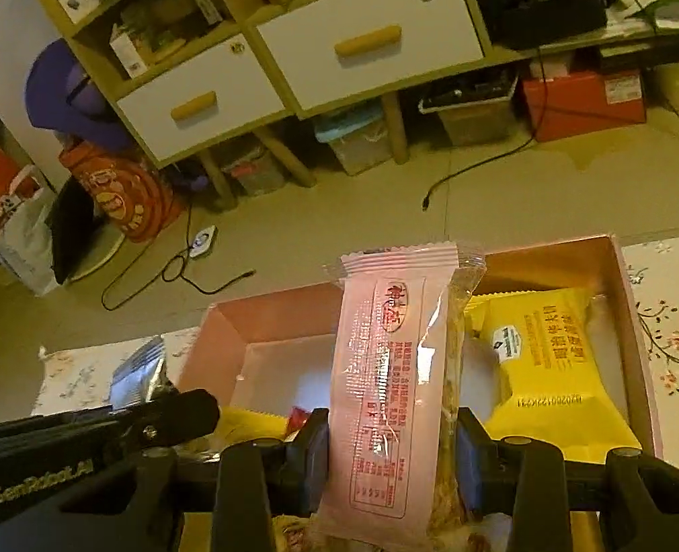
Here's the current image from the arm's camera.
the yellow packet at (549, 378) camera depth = 176 millimeters
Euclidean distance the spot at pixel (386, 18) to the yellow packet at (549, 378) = 765 millimeters
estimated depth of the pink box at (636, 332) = 178 millimeters
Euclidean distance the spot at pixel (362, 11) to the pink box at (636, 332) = 763 millimeters
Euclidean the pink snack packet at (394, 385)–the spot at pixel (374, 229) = 812 millimeters
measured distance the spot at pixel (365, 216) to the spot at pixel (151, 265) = 609 millimeters
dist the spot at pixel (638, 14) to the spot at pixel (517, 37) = 220 millimeters
